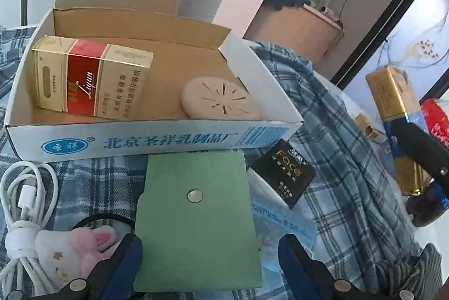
### To tow the cardboard box @ column 149, row 142 toward the nearer side edge of the picture, do you pull it left?
yes

### If a hook dragged the cardboard box @ column 149, row 142 horizontally until it lined up with the picture's centre, would it move right or left?
right

